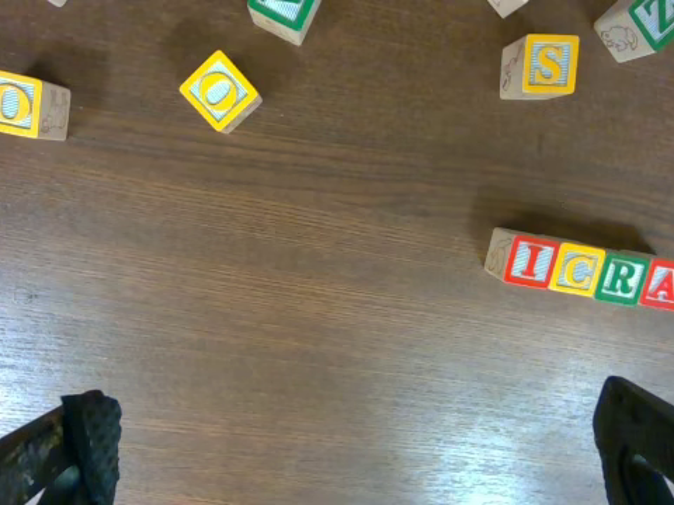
Input: Depth estimate for the surface at (183, 54), please. I need it in millimetres.
Output: 261 mm.
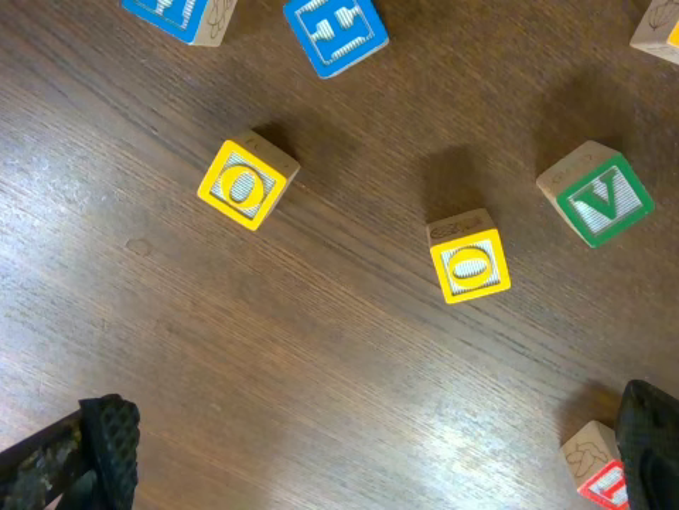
Input: Depth estimate for the surface at (507, 337), please. I need it in millimetres.
Output: 247 mm.
